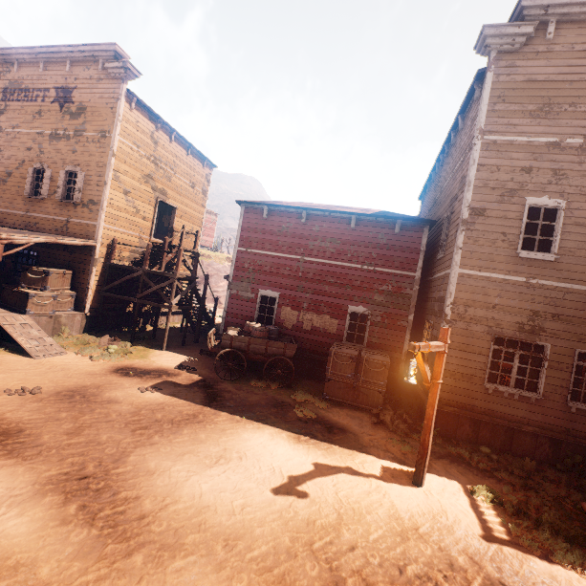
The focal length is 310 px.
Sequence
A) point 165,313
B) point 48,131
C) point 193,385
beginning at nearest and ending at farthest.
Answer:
point 193,385 < point 48,131 < point 165,313

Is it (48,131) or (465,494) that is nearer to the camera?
(465,494)

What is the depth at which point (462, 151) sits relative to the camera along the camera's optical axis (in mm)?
10711

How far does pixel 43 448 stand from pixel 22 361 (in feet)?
17.8

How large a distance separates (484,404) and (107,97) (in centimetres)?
1896

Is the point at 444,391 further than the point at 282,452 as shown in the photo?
Yes

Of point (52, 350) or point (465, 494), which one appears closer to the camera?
point (465, 494)

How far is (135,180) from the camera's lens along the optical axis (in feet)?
49.0

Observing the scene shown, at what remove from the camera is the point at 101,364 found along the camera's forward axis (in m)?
10.3

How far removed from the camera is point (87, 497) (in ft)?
15.4

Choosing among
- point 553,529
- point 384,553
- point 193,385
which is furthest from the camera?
point 193,385

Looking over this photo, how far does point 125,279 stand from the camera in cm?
1369

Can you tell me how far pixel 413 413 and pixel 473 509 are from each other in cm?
454

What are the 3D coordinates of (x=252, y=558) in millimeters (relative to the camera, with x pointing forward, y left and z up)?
(4171, 543, -3576)

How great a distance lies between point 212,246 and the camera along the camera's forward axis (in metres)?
55.2

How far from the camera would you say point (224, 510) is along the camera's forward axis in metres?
4.91

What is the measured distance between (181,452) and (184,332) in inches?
354

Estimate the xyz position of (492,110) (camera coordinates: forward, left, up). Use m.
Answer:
(9.01, -5.90, 5.40)

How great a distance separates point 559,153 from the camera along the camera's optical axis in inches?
337

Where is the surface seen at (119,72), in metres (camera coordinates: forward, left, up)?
(13.24, 7.61, 9.72)

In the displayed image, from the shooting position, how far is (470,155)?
9249mm

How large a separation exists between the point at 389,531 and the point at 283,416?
4201 millimetres

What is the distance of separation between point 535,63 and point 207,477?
13.5 m
